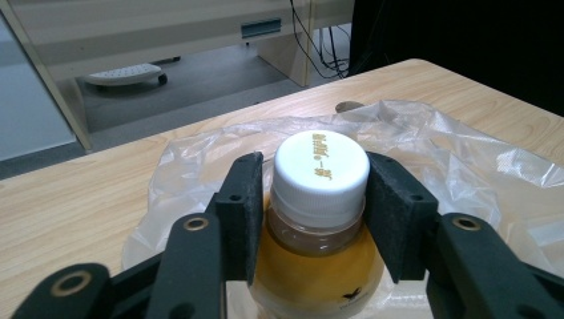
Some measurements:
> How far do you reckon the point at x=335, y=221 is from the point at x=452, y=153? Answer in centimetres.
Close to 22.5 centimetres.
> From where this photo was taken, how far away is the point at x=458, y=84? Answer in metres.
The point at x=458, y=84 sits about 0.489 metres away.
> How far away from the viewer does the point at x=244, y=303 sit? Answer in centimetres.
Around 14.5 centimetres.
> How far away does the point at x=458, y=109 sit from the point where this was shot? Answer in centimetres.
Somewhere near 42.6 centimetres.
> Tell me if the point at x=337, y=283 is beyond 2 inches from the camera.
yes
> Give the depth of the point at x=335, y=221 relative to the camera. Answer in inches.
I'd estimate 3.3 inches.
